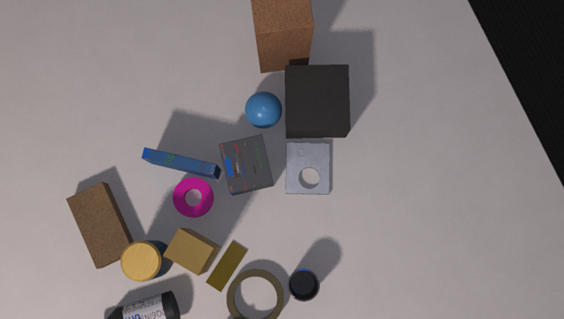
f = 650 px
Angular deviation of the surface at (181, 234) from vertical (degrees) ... 90°
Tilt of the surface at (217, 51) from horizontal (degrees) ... 0°
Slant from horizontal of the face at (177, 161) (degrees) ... 1°
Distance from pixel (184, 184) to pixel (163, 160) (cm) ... 8.3 cm
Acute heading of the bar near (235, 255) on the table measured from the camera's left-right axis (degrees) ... 57°
